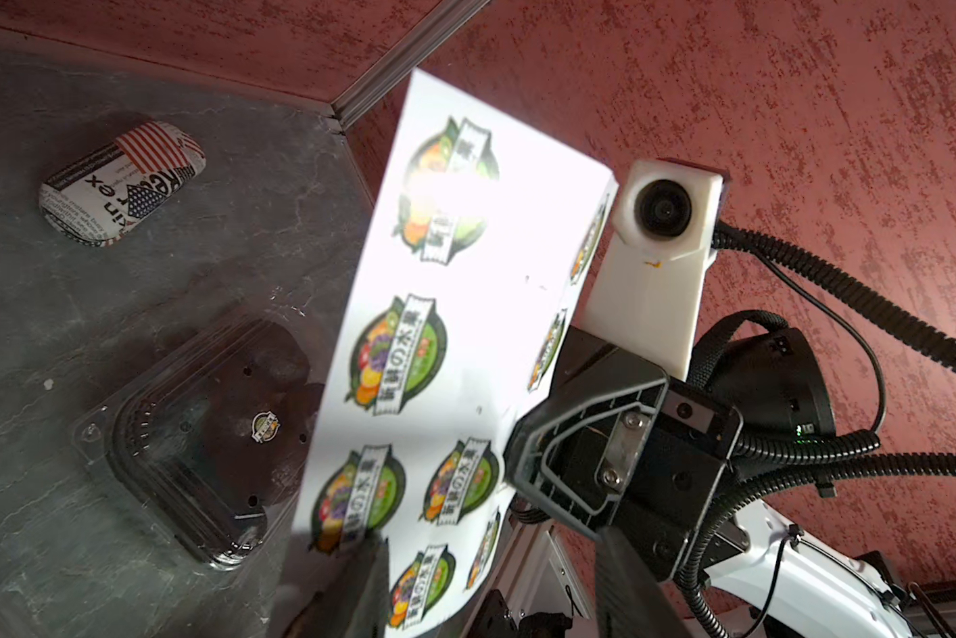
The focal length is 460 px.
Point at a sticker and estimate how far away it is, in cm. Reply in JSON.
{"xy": [450, 177], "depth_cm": 8.7}
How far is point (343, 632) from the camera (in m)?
0.068
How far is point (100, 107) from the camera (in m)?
0.445
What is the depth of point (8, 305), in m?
0.334
